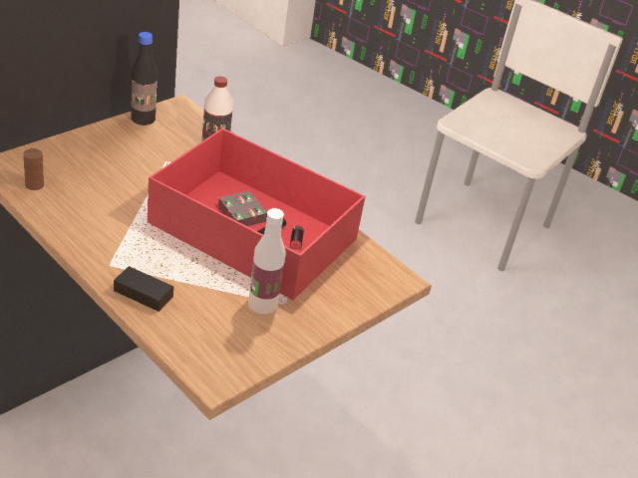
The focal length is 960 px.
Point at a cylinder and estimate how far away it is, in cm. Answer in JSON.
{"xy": [33, 168], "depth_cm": 208.1}
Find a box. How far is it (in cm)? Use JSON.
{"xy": [144, 288], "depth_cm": 188.2}
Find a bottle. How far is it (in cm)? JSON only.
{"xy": [268, 266], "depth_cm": 183.7}
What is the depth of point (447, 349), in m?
3.27
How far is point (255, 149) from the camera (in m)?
2.17
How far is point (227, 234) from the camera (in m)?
1.97
